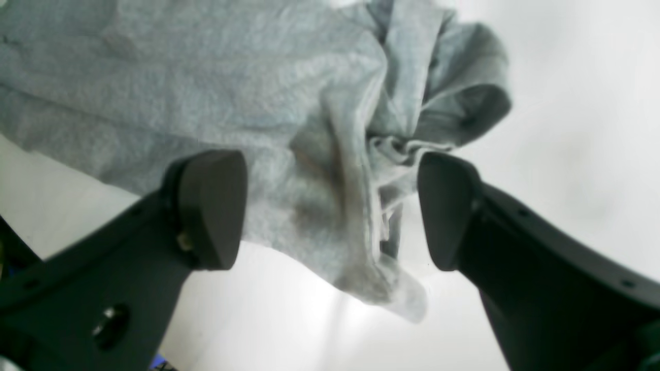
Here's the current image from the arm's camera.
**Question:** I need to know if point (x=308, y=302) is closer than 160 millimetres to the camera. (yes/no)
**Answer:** No.

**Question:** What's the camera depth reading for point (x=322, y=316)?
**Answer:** Roughly 223 millimetres from the viewpoint.

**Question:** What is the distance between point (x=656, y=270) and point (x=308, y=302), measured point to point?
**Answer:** It's about 237 millimetres.

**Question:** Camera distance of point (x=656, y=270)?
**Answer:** 179 millimetres.

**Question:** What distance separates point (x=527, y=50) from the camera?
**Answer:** Looks like 206 millimetres.

